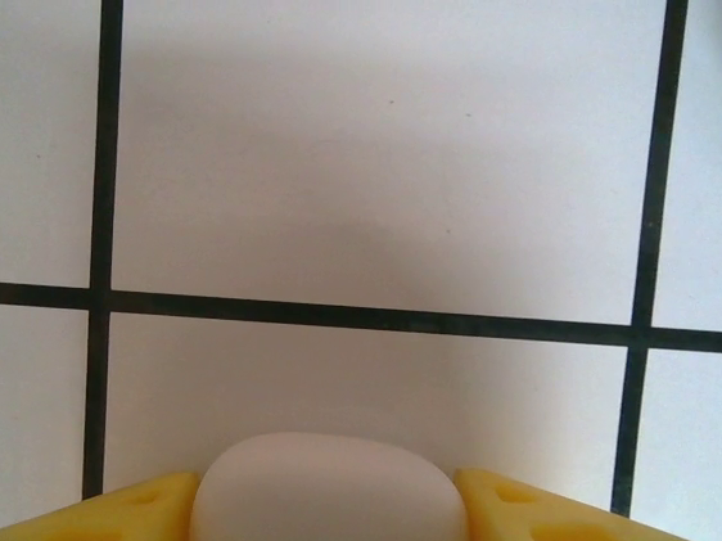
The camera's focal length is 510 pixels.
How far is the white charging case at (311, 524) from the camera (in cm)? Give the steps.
True size ≈ 4.1 cm
Edge pixels: (190, 524), (465, 524)
Size in the image = 465 − 190 = 275 px
Depth = focal length × true size ÷ size in the image = 510 × 4.1 ÷ 275 = 7.6 cm
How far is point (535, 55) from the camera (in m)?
0.089
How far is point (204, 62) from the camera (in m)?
0.089
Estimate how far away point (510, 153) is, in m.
0.090
